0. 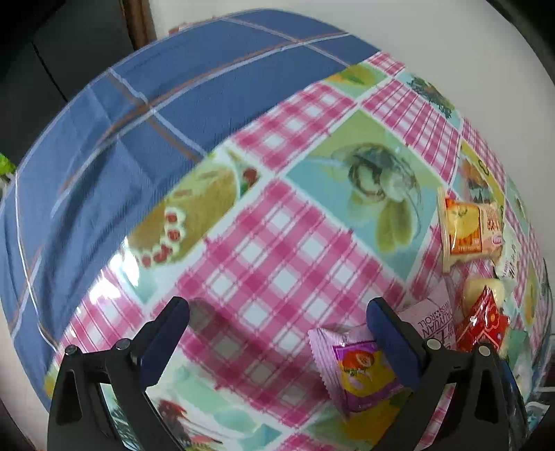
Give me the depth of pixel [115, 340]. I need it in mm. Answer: around 100 millimeters
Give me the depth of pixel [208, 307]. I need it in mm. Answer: around 115 millimeters
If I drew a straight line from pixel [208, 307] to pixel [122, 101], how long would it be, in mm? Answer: around 223 millimeters
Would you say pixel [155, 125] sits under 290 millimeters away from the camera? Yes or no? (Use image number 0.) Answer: yes
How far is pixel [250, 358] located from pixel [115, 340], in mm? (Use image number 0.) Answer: around 93 millimeters
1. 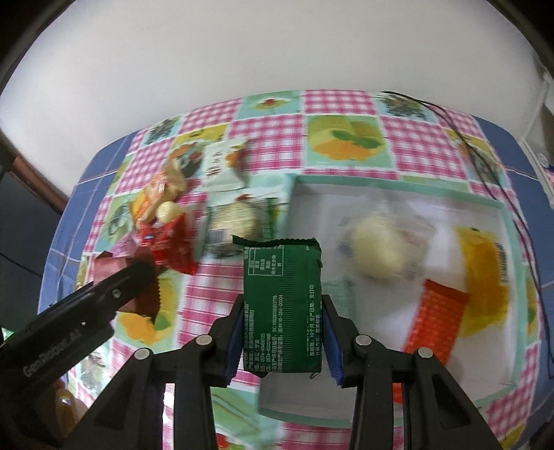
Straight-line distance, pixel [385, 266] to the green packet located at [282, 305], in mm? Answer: around 102 millimeters
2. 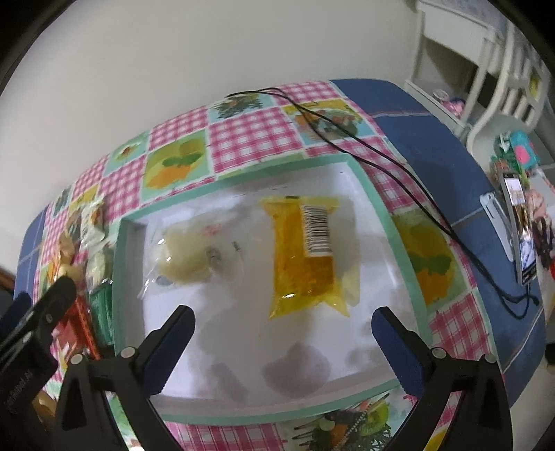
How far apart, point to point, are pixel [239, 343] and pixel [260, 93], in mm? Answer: around 412 millimeters
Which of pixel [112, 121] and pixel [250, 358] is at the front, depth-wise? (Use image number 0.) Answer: pixel [250, 358]
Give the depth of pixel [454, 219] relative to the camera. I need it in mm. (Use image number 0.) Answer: around 124 millimeters
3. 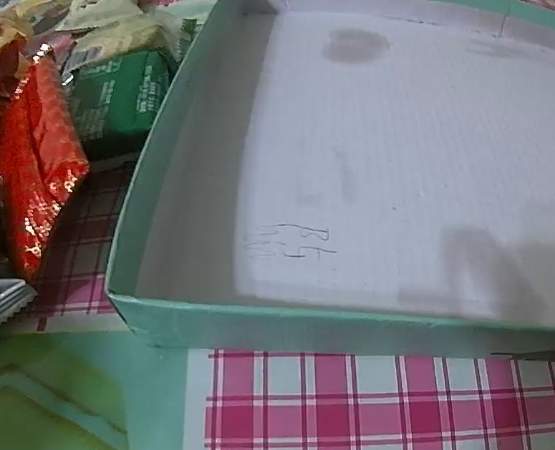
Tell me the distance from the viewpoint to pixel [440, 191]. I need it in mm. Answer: around 158 millimeters
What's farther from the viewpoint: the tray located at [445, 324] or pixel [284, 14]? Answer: pixel [284, 14]
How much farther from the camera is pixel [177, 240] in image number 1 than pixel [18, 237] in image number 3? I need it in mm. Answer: 79 millimeters
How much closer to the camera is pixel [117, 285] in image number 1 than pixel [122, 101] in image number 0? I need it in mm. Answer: 55 millimeters
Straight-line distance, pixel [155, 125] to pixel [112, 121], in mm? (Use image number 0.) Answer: around 59 millimeters
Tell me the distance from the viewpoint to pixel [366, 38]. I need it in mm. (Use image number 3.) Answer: around 236 millimeters
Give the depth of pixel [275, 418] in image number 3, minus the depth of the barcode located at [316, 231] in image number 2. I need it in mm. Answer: -49 millimeters
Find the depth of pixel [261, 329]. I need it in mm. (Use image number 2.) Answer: around 180 millimeters
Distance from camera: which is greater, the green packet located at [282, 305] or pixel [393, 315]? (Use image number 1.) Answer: pixel [393, 315]
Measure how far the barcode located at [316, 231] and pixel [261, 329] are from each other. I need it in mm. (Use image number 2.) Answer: around 99 millimeters
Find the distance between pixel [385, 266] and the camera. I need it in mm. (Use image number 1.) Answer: around 158 millimeters
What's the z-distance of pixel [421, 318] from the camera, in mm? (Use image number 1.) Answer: around 155 millimeters
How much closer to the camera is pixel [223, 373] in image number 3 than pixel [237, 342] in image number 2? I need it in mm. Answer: 57 millimeters
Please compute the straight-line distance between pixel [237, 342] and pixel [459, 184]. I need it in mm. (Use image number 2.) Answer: around 359 millimeters
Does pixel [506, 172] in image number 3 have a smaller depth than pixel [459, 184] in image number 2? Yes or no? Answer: yes
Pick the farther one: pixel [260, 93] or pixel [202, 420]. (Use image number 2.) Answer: pixel [260, 93]
